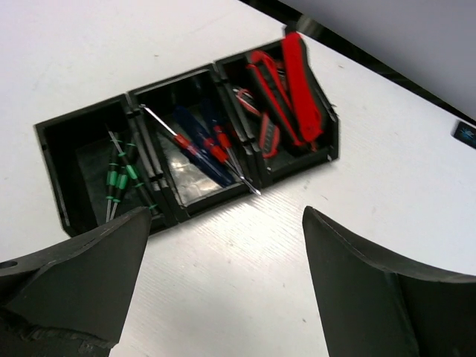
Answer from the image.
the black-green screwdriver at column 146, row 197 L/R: Left
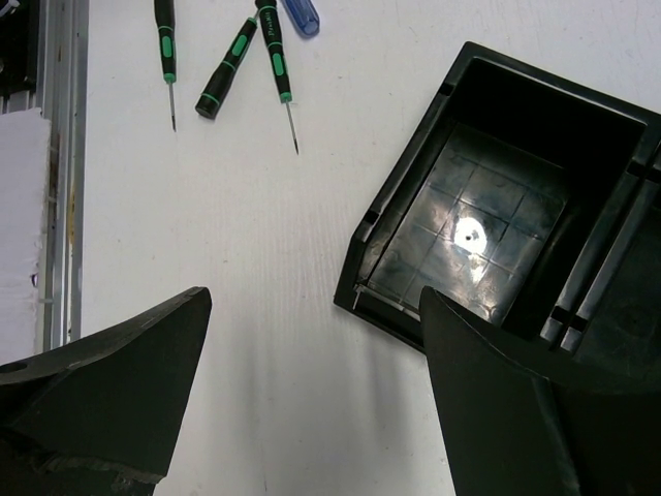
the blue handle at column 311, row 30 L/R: Left
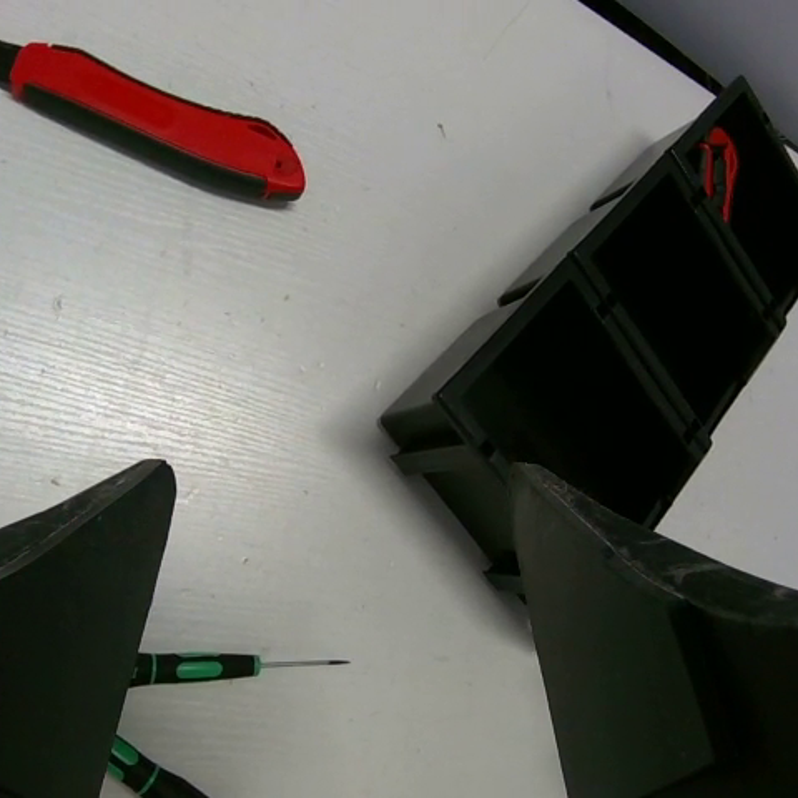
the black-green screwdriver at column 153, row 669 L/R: Left
